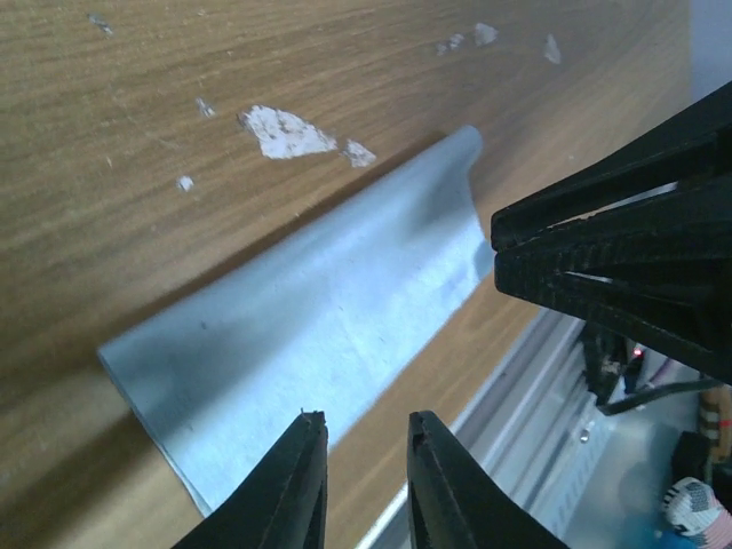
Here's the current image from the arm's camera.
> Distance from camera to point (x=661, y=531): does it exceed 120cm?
no
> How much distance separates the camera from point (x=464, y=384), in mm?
Roughly 196mm from the viewpoint.
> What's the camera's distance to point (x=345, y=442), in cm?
Somewhere near 15cm.
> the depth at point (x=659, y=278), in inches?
5in, roughly.
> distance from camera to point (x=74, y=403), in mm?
The depth is 89mm.
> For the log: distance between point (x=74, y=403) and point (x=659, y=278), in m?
Estimated: 0.15m.
